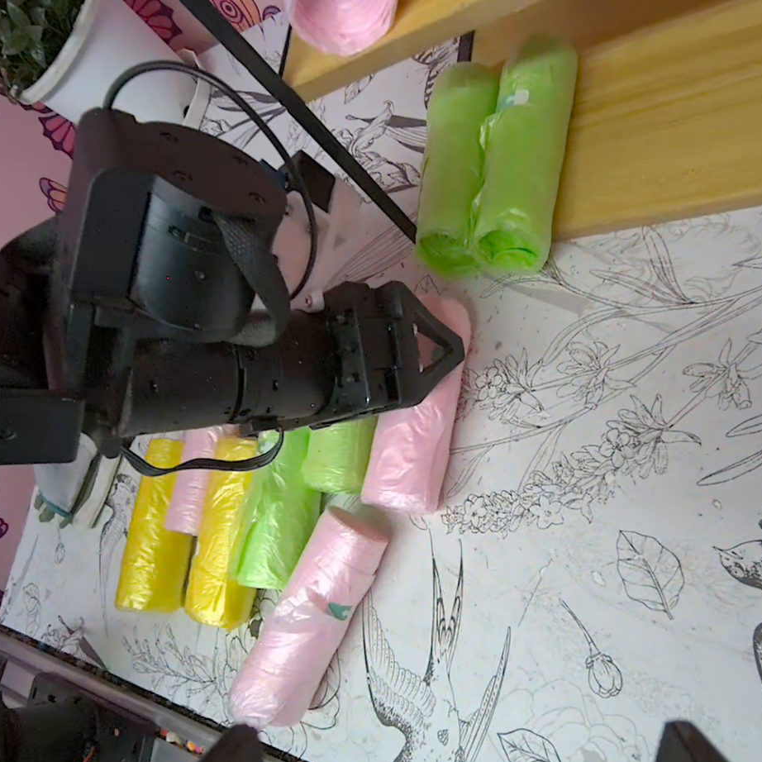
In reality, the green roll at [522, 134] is 2.0 in wide.
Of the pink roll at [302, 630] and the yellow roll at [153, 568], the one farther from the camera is the yellow roll.
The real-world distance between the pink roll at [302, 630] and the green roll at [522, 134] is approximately 13.0 in.
